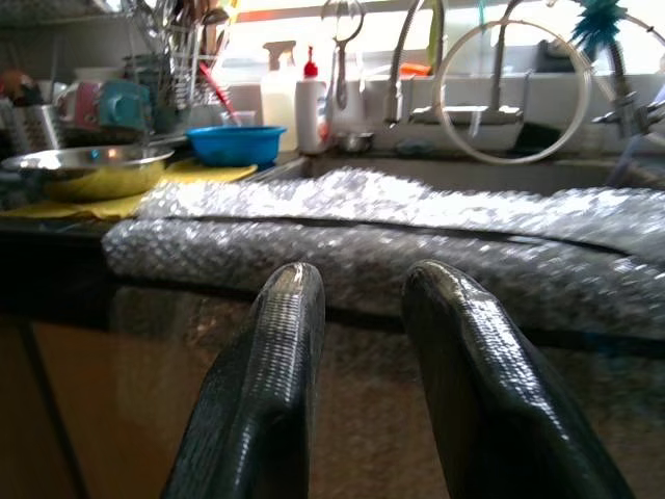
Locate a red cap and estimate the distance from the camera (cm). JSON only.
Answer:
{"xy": [311, 70], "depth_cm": 77.4}

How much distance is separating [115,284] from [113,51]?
60.4cm

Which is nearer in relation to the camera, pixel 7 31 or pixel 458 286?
pixel 458 286

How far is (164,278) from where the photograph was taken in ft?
1.097

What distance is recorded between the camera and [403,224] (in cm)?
28.7

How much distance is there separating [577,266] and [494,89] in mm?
545

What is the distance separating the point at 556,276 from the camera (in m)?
0.248

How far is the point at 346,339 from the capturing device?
0.282m

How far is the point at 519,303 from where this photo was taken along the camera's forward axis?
0.253 m

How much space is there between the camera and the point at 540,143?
72.8 cm

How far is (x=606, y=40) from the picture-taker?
0.516 meters

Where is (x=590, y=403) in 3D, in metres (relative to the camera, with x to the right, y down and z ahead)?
(0.151, 0.093, 0.248)

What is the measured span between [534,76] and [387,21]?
284 millimetres

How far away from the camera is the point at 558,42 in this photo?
0.655 m

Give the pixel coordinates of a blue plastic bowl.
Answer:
[237, 145]

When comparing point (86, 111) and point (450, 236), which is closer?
point (450, 236)

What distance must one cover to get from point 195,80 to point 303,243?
0.612 m

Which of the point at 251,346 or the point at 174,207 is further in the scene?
the point at 174,207

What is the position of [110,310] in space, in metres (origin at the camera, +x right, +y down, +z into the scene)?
(-0.204, 0.057, 0.376)
